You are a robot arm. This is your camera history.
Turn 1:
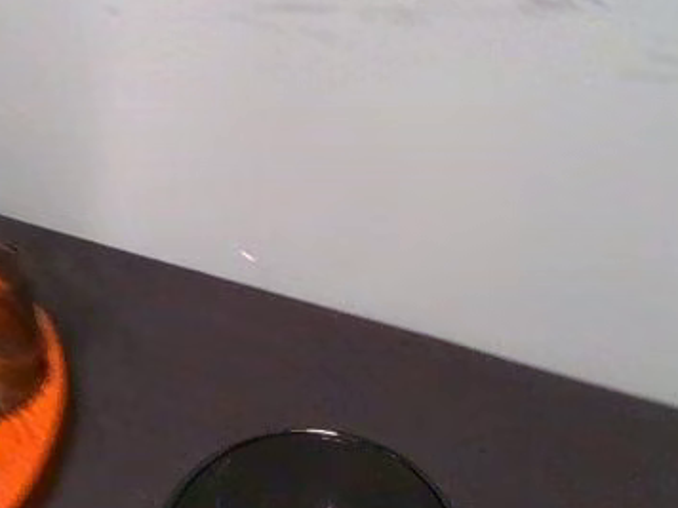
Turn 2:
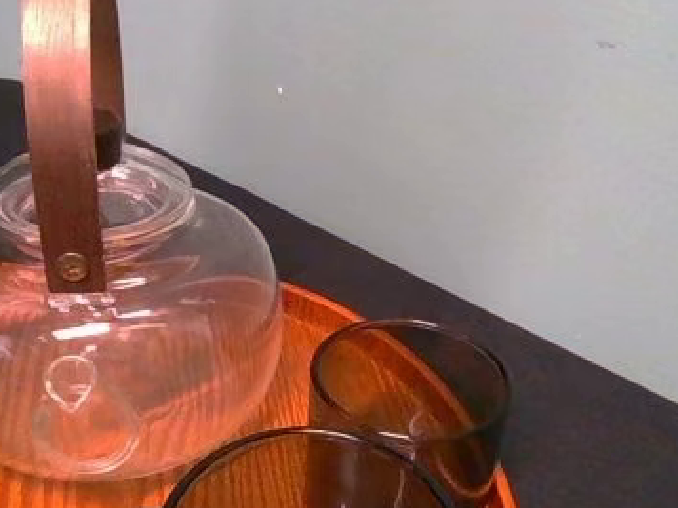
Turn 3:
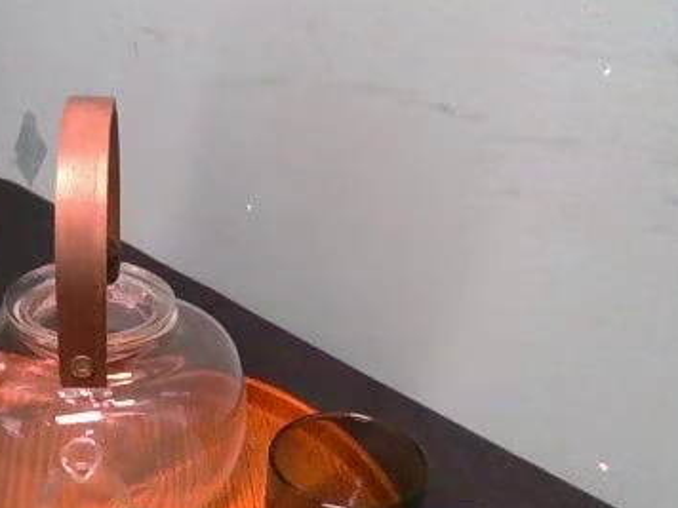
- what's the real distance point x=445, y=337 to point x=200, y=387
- 18.6cm
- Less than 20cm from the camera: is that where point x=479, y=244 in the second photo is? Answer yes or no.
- no
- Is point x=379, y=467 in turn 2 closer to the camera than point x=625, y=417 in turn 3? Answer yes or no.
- yes
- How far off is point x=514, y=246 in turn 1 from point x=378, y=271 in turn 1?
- 7.4cm
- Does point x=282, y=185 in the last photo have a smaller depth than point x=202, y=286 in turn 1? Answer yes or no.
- no
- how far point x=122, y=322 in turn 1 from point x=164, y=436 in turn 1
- 9.9cm
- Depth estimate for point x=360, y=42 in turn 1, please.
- 35.9cm
